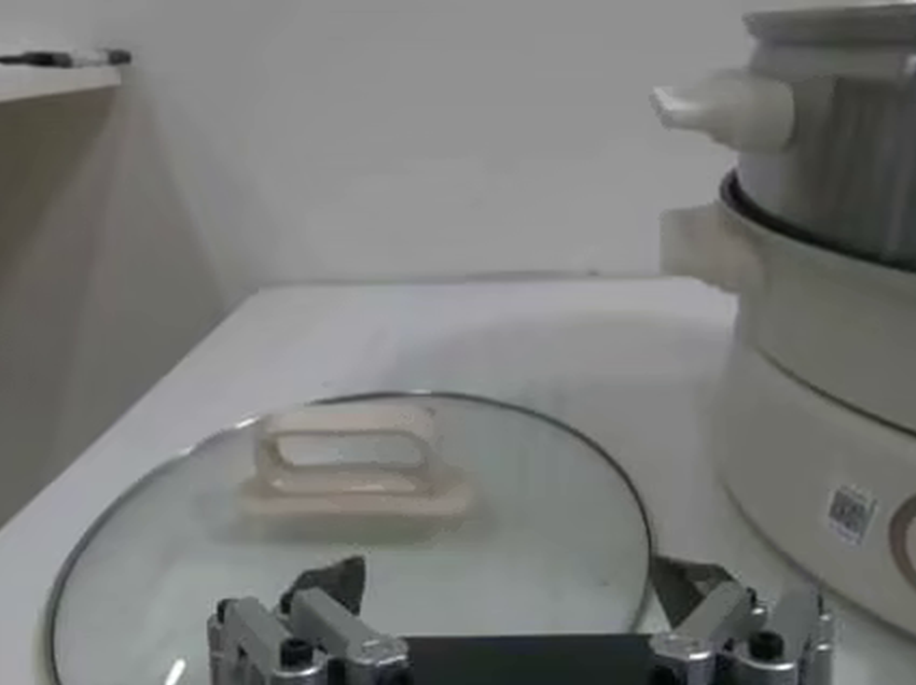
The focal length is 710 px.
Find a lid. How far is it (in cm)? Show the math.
Position in the image: (524, 563)
Endpoints: (45, 624), (628, 478)
Size in the image = sqrt((628 - 45)^2 + (624 - 478)^2) = 601 px
Physical size: about 28.7 cm
Depth = focal length * physical size / size in the image = 710 * 28.7 / 601 = 33.9 cm
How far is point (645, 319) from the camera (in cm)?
57.1
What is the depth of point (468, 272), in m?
0.682
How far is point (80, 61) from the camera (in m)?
0.580
